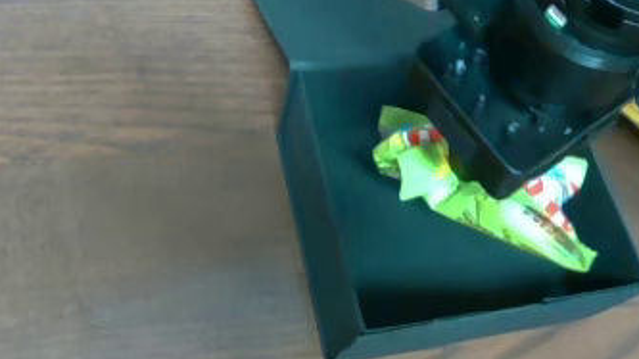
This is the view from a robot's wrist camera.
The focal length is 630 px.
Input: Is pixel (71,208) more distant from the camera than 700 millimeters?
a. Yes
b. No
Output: b
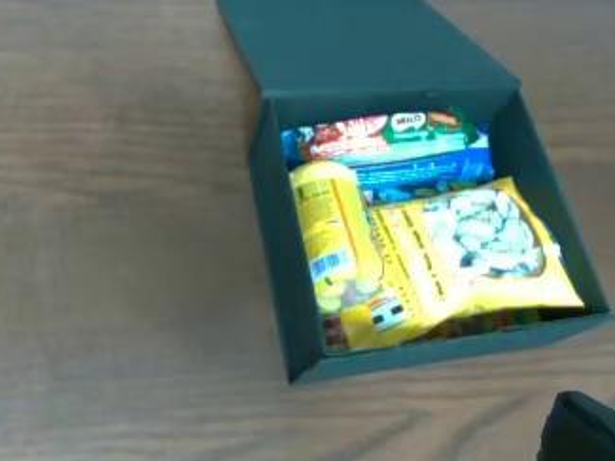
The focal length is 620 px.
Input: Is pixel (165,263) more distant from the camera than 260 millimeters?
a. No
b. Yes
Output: b
